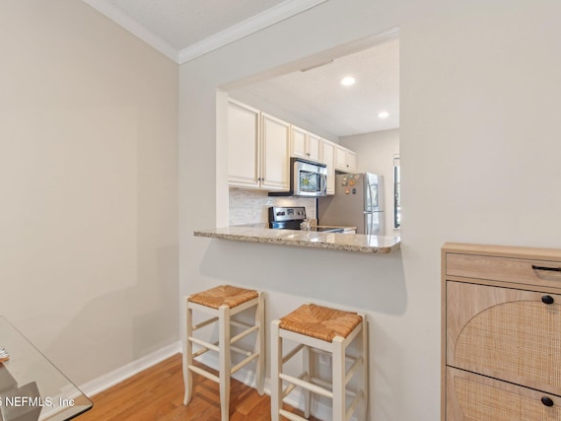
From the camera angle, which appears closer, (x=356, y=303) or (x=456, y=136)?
(x=456, y=136)

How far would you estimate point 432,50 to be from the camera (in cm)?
131

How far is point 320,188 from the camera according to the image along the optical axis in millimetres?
3608

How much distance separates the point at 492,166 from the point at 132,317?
2.41 m

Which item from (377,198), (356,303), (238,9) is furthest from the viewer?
(377,198)

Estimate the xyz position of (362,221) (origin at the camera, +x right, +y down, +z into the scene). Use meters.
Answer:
(1.18, 0.16, 3.93)

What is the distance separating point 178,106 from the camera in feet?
7.73

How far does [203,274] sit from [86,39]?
1795mm

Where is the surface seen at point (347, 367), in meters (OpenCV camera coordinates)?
(0.39, 0.90, 1.56)

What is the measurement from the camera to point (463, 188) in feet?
4.10

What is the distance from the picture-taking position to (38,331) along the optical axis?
157 cm

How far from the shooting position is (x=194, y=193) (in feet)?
7.45

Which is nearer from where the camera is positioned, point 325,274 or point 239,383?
point 325,274

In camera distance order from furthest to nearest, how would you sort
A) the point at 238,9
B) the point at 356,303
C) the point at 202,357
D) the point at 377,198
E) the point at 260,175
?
the point at 377,198, the point at 260,175, the point at 202,357, the point at 238,9, the point at 356,303

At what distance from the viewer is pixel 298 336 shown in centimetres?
132

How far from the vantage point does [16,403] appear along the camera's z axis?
782mm

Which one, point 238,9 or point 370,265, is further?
point 238,9

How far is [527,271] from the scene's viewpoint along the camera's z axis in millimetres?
964

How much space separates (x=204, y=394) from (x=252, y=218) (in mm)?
1774

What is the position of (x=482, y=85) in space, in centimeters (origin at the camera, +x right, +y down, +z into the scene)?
(90, -55, 121)

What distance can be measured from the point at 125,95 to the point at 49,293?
4.58 ft

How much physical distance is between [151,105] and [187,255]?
4.11ft

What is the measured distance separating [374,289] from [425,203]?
52cm
